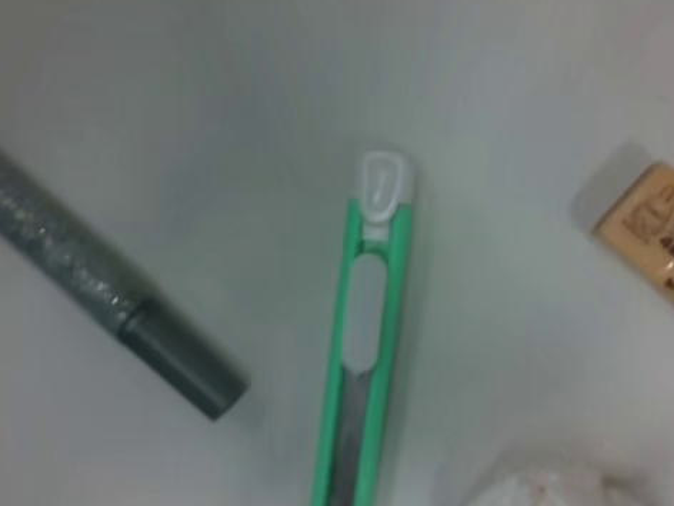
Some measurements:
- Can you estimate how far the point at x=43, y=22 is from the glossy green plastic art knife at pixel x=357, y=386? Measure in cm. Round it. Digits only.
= 12
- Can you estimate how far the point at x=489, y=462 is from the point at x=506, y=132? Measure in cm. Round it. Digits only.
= 8
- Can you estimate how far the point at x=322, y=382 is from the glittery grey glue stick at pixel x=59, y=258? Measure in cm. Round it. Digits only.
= 7
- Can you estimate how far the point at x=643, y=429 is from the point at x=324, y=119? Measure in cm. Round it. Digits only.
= 11
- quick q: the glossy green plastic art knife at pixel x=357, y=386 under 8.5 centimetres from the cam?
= no
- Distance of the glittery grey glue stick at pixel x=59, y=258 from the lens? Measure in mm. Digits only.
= 220
